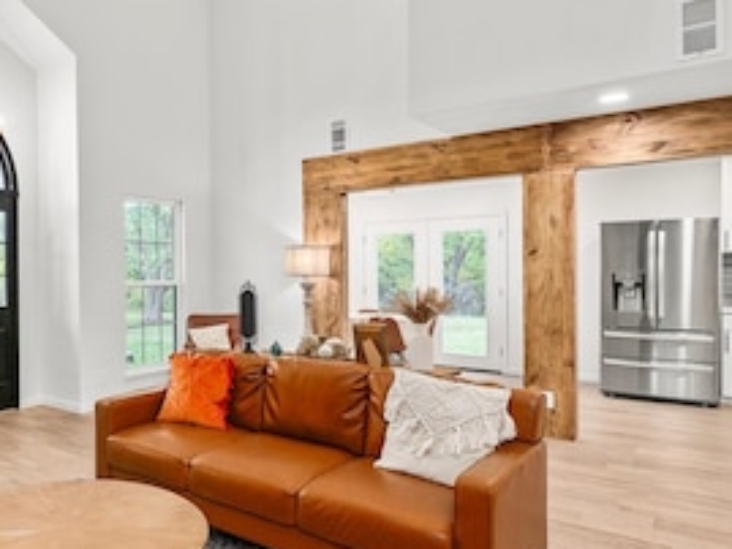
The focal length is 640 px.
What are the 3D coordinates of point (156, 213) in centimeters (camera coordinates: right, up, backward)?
(-231, 67, -656)

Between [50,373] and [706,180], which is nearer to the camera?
[50,373]

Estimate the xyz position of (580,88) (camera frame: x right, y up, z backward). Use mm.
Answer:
(1222, 1181, -4636)

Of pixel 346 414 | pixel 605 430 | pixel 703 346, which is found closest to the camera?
pixel 346 414

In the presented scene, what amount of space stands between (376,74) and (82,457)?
433 cm

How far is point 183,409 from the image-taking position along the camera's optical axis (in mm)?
3370

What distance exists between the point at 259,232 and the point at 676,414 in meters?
4.11

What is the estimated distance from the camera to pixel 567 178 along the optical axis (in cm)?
560

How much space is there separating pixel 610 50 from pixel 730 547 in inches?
110

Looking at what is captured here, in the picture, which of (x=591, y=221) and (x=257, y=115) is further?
(x=591, y=221)

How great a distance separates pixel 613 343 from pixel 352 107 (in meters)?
3.59

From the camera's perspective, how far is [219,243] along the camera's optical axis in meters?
7.08

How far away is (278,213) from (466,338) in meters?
3.30

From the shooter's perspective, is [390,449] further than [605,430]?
No

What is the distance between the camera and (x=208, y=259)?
706cm

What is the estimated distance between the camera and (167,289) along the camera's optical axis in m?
6.68

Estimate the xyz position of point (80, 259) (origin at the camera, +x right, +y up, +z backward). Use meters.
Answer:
(-2.66, 0.14, -5.41)

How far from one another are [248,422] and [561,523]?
5.56 feet

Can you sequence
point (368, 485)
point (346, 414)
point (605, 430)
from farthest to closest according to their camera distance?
1. point (605, 430)
2. point (346, 414)
3. point (368, 485)

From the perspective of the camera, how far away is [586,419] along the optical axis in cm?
639

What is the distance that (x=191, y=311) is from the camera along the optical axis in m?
6.84

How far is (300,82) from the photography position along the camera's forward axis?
6603 millimetres

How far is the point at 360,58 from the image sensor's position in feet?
20.8
